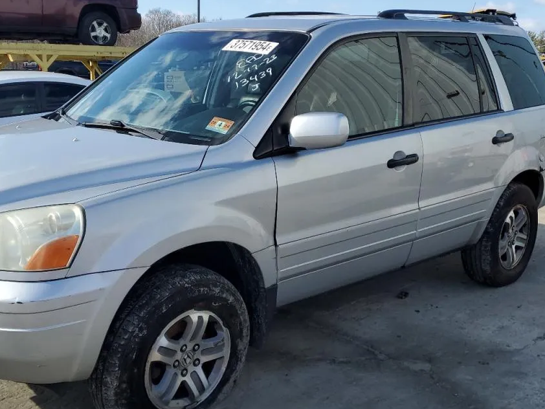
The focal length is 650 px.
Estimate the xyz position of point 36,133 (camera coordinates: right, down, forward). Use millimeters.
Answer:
(-1237, -373, 3309)

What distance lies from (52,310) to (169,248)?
557 millimetres

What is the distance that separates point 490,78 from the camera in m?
4.62

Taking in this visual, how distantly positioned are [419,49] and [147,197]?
2.22 metres

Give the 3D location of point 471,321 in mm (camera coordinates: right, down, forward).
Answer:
(1298, 771, 4372)

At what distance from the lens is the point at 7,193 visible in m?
2.45

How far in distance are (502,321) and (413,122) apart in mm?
1514

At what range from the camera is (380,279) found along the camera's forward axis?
5.15 metres

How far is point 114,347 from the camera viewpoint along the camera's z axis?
260cm

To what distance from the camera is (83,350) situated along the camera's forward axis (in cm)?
249

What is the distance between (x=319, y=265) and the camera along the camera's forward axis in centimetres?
346

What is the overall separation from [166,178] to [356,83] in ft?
4.56

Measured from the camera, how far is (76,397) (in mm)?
3178

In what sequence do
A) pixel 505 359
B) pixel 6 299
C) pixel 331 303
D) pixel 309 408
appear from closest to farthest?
1. pixel 6 299
2. pixel 309 408
3. pixel 505 359
4. pixel 331 303

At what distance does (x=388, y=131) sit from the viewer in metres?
3.73

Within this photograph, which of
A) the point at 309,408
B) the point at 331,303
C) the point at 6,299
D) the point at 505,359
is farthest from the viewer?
the point at 331,303

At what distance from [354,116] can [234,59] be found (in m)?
0.72

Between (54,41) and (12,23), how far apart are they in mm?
1567

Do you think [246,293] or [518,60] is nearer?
[246,293]

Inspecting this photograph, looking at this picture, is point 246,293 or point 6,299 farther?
point 246,293

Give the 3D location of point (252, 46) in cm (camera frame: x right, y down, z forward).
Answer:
(-11, -86, 354)

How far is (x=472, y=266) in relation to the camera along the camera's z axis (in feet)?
16.0

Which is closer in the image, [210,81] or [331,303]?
[210,81]
